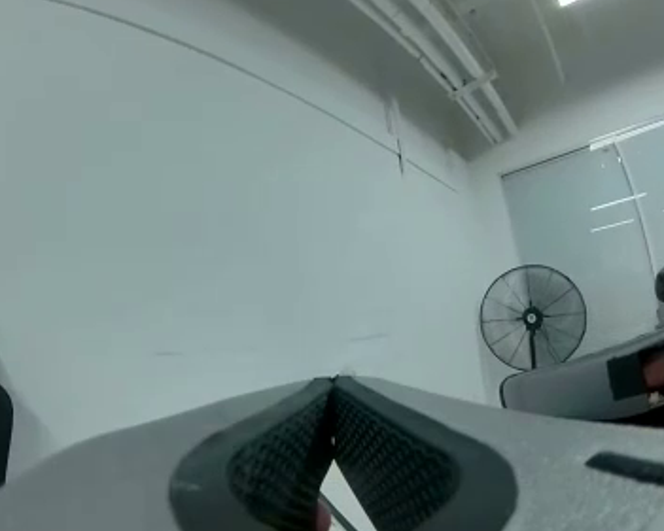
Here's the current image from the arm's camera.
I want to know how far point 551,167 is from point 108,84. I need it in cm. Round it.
Approx. 307cm
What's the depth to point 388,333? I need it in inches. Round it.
Approx. 54in
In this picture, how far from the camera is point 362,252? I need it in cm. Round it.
Approx. 133cm
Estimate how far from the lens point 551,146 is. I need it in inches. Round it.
Approx. 83in
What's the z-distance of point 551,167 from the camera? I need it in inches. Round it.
Approx. 83in
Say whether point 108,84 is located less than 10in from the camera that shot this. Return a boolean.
False
